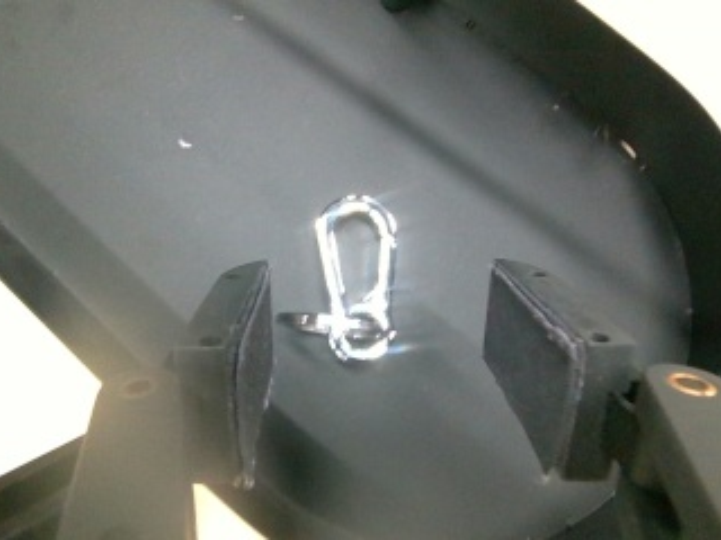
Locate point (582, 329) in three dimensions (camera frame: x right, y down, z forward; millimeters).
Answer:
(34, 9, 78)

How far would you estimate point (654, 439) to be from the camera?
6.5 centimetres

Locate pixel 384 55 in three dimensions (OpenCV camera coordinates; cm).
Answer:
(0.8, -7.0, 16.0)

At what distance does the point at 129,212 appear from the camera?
0.148 m

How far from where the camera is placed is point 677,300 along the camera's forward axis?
14.9 centimetres

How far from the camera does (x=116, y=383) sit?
6.7 cm

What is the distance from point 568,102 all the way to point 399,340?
9.4 cm

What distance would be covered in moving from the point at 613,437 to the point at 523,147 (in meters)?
0.104

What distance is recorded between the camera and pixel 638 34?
0.168 m

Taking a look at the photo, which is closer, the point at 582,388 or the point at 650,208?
the point at 582,388

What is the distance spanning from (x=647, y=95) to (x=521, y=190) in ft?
0.135

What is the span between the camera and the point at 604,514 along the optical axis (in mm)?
130

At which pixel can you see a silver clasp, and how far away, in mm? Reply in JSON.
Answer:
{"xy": [357, 264], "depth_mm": 148}

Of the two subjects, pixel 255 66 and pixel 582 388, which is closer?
pixel 582 388

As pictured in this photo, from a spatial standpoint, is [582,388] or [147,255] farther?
[147,255]

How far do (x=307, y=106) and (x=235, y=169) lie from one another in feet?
0.101

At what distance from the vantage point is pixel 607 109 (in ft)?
0.500

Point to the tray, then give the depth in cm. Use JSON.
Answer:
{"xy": [88, 136], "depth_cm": 15.2}

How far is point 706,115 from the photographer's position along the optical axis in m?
0.129
